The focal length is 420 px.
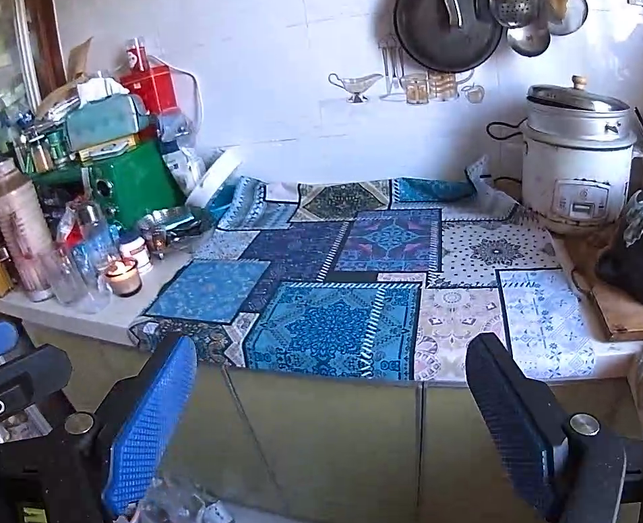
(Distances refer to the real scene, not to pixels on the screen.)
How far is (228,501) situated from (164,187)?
0.915 metres

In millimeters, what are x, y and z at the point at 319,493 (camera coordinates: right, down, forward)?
(-6, 551, 876)

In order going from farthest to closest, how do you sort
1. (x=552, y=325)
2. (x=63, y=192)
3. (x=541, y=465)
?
(x=63, y=192)
(x=552, y=325)
(x=541, y=465)

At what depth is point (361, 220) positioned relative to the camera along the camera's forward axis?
0.934 m

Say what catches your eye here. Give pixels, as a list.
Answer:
- crumpled clear plastic wrapper (186, 518)

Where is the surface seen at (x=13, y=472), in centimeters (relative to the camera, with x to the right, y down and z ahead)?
(-6.3, 4.4, 5.9)

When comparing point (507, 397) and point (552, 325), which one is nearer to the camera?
point (507, 397)

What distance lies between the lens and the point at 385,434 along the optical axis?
2.232 feet

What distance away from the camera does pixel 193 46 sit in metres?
0.953

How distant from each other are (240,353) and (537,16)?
861 mm

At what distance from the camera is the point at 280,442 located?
78.2 centimetres

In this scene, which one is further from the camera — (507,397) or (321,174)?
(321,174)

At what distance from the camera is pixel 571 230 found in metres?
0.696

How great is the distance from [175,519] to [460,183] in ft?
3.675

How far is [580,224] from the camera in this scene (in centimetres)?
67.8

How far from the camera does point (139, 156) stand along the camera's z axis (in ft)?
2.988

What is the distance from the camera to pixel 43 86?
1.056 m

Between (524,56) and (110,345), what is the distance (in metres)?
1.037
